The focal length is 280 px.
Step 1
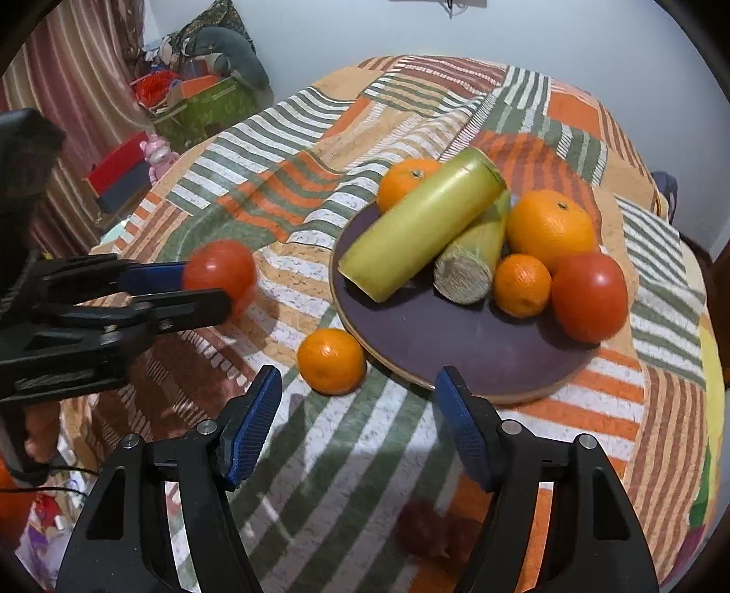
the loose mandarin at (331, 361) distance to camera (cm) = 12.8
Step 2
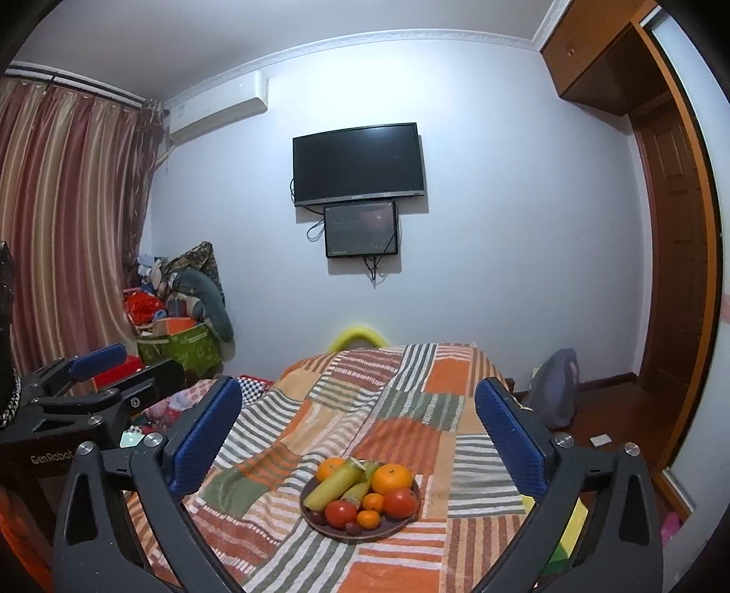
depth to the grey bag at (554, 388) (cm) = 120.0
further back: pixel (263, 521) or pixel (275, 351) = pixel (275, 351)
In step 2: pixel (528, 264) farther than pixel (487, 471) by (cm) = 97.2
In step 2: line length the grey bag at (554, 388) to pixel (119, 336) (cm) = 256.6
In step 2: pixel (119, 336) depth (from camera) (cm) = 129.3
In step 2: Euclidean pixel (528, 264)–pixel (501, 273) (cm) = 18.1
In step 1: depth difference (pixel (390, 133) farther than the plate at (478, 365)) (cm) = 18.5
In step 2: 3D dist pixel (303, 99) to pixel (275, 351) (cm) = 164.3
